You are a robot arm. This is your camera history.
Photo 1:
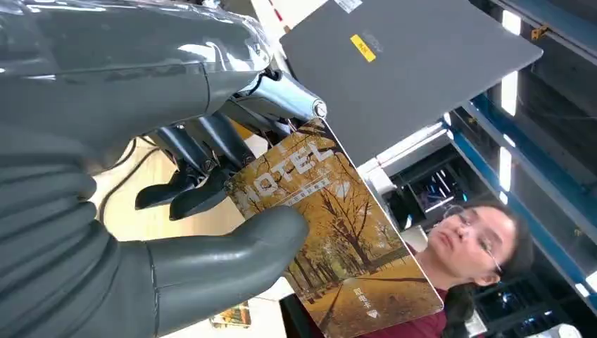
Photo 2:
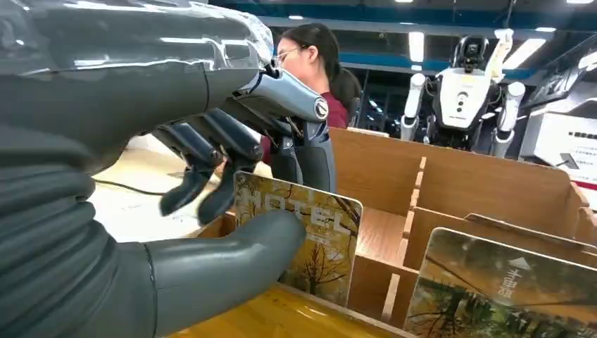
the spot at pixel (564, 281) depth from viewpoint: 9.4 cm
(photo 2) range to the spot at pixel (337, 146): 26.9 cm
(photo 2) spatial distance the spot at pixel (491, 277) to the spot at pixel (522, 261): 1.2 cm
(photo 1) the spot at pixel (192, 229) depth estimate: 48.5 cm
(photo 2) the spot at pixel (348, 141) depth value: 26.5 cm
